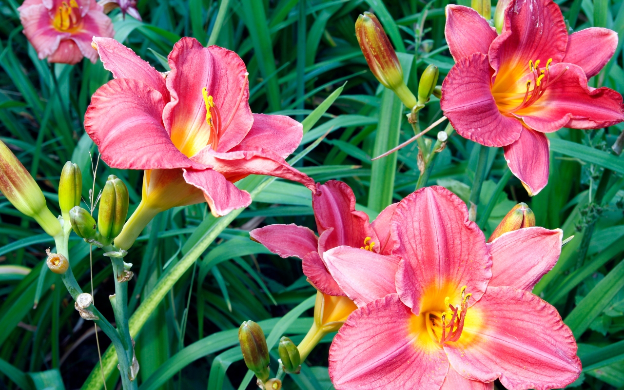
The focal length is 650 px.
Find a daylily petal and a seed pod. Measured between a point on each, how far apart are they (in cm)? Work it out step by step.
Daylily petal: at (438, 249), depth ≈ 29.6 cm
Seed pod: at (112, 207), depth ≈ 28.3 cm
Gap across the image ≈ 14.5 cm
Depth gap = 29.6 − 28.3 = 1.3 cm
Total distance = √(gap across the image² + depth gap²) = √(14.5² + 1.3²) = 14.6 cm
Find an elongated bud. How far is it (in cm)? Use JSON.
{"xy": [381, 56], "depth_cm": 37.4}
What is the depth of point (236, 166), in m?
0.284
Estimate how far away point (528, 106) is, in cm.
37.7
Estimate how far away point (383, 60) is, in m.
0.375
